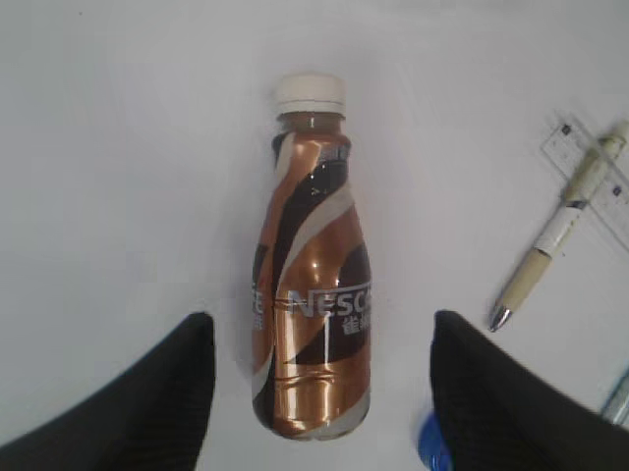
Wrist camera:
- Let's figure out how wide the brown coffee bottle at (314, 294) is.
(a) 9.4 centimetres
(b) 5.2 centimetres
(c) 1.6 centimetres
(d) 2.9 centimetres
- b
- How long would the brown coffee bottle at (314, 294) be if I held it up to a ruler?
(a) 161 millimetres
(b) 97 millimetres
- a
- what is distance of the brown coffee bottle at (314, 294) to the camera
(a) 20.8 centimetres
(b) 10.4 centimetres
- a
